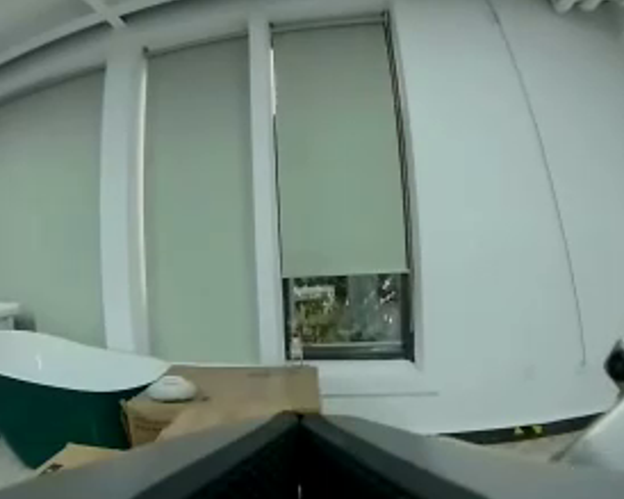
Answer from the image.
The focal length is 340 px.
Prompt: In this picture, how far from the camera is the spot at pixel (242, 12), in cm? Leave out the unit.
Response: 183.0

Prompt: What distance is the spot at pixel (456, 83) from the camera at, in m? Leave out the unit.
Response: 1.766

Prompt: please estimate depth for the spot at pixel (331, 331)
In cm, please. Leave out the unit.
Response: 203.1

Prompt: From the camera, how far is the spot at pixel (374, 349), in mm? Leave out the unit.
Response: 2015

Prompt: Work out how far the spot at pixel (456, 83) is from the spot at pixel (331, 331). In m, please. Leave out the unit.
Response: 1.609

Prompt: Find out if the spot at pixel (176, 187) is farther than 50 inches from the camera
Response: yes

